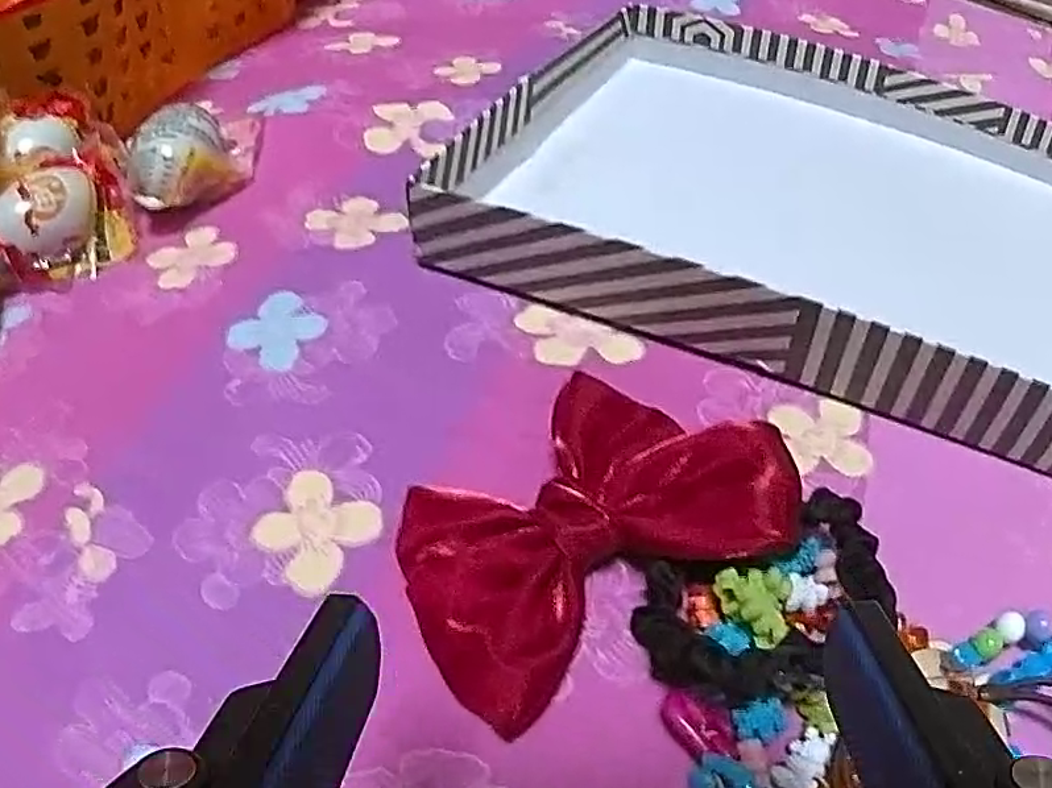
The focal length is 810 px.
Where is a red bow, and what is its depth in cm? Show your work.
Location: (495, 577)
Opposite edges: (425, 640), (734, 423)
Span in pixels = sqrt((734 - 425)^2 + (640 - 423)^2) = 378 px
Physical span ≈ 10.0 cm
Distance from the camera = focal length * physical span / span in pixels = 810 * 10.0 / 378 = 21.4 cm
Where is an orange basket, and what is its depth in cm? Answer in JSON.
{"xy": [121, 24], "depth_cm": 33.6}
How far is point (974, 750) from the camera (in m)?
0.079
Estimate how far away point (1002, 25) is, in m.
0.569
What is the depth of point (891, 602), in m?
0.189
